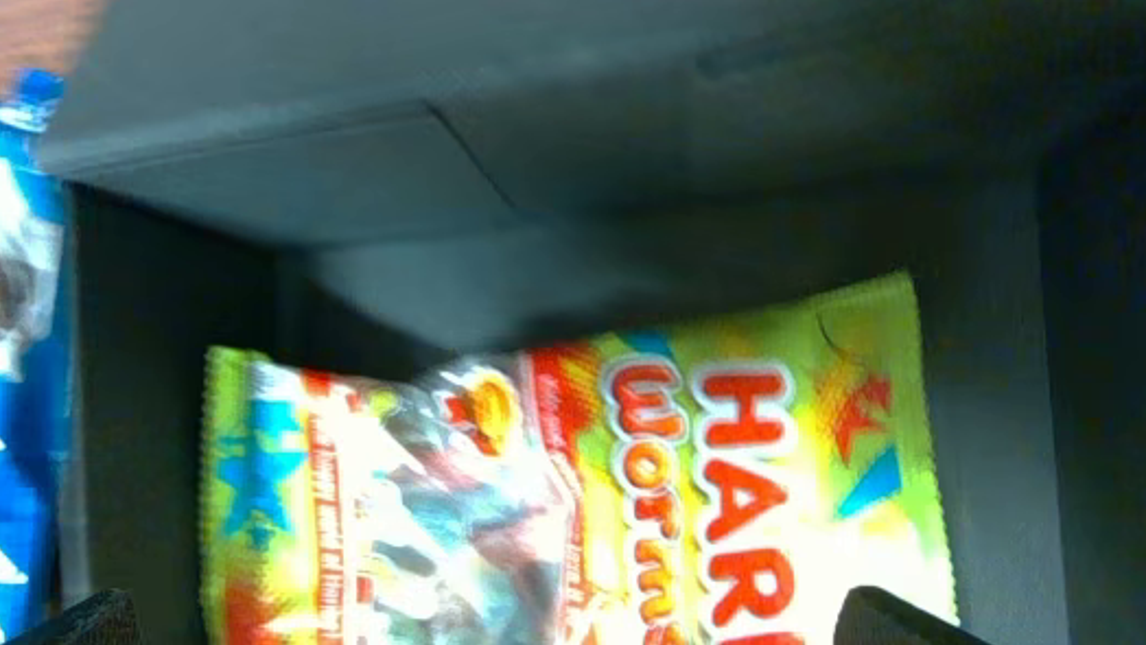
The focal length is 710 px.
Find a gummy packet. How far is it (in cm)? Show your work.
Location: (539, 547)
Edge pixels: (205, 600), (942, 521)
Apparent size = √((942 - 205)² + (600 - 521)²) = 741 px
Physical size ≈ 16.8 cm
Distance from the camera = focal length × physical size / apparent size = 710 × 16.8 / 741 = 16.1 cm
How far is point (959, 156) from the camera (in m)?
0.150
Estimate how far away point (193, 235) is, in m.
0.166
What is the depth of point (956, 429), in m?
0.161
